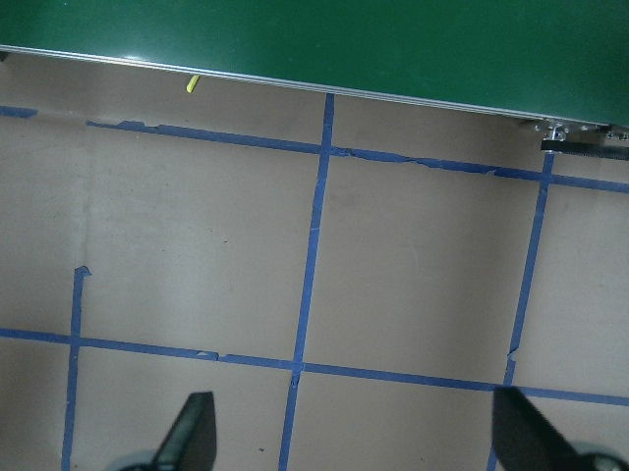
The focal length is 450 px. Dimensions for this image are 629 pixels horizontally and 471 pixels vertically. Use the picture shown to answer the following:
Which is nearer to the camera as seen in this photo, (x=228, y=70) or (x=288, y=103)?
(x=228, y=70)

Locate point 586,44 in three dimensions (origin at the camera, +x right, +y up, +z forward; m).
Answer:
(0.242, 0.172, 0.409)

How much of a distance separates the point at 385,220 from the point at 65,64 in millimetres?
372

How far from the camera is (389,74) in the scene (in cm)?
40.7

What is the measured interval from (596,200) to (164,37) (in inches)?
18.42

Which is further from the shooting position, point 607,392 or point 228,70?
point 607,392

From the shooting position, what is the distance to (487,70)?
409mm

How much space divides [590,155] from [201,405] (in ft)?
1.52

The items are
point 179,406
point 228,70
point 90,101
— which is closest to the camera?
point 228,70

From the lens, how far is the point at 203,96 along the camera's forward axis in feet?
1.56

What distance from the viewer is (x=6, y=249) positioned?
1.612 feet

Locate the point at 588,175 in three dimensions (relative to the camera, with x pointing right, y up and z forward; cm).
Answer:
(29.1, 6.5, 49.0)

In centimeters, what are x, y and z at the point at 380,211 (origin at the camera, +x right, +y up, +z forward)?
(6.7, 2.5, 49.2)

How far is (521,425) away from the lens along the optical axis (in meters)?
0.12

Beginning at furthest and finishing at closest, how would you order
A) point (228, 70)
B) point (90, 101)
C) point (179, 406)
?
point (179, 406) > point (90, 101) > point (228, 70)

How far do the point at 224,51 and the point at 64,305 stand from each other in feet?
1.07

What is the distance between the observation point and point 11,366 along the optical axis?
0.51 meters

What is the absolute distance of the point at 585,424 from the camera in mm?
526

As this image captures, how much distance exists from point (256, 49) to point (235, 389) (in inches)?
14.14

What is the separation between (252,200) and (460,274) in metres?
0.24

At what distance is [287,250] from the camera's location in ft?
1.63

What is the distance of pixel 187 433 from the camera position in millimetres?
120
